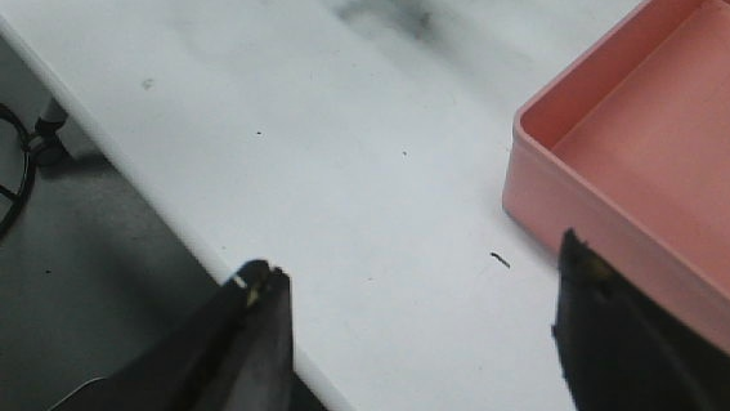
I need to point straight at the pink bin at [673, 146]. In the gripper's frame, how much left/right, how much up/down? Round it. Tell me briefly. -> Shift 8 inches right and 4 inches down.
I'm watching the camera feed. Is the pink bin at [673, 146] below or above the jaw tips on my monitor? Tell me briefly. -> In the frame, the pink bin at [673, 146] is above the jaw tips.
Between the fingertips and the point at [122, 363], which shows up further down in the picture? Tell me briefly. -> The point at [122, 363] is further down in the picture.
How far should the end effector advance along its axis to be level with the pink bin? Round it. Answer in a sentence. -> The gripper's remaining advance to be level with the pink bin is 13 inches.
